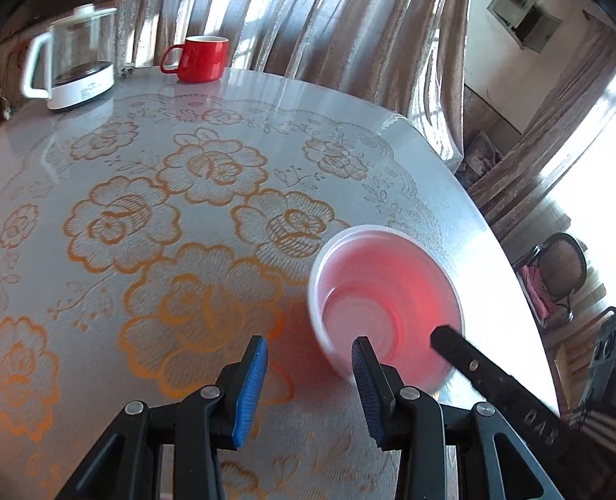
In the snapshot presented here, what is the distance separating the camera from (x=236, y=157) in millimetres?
264

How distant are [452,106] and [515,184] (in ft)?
2.854

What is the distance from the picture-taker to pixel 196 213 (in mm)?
203

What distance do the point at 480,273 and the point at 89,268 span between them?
1.437 feet

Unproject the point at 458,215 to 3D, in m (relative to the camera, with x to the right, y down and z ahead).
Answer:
(0.246, -0.062, 0.375)

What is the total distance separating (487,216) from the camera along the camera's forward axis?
1829 millimetres

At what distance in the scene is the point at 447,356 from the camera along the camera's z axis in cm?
13.2

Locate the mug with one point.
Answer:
(199, 59)

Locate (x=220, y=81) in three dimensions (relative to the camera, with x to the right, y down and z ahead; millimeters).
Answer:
(-159, -314, 388)

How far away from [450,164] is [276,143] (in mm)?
1749

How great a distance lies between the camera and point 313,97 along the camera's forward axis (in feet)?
1.500

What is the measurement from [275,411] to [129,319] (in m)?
0.111

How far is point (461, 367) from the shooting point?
0.392 ft

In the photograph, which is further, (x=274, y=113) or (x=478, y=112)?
(x=478, y=112)

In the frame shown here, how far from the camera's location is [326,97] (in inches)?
18.97

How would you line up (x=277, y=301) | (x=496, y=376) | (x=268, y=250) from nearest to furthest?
(x=496, y=376) → (x=277, y=301) → (x=268, y=250)

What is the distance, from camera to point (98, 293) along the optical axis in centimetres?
13.5

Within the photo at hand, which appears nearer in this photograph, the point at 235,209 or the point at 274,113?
the point at 235,209
